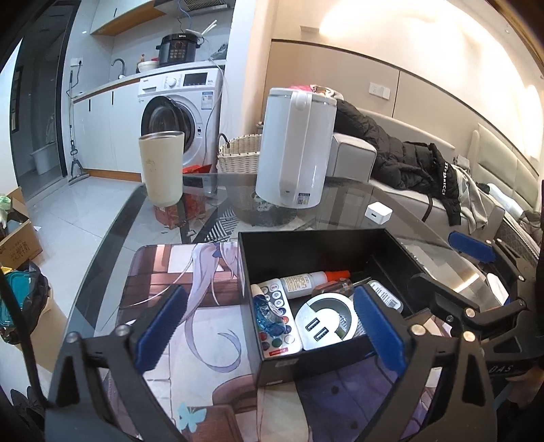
Looking at the spot at pixel 126,99 and the spot at pixel 214,265, what sits nearer the lens is the spot at pixel 214,265.
Of the two, the spot at pixel 308,257 and the spot at pixel 300,316, the farther is the spot at pixel 308,257.
Looking through the camera, the spot at pixel 152,74 is about 92.4 cm away.
Of the spot at pixel 266,259 and the spot at pixel 302,53, the more distant from the viewpoint is the spot at pixel 302,53.
Between the spot at pixel 266,259 and the spot at pixel 152,74, the distance is 146.6 cm.
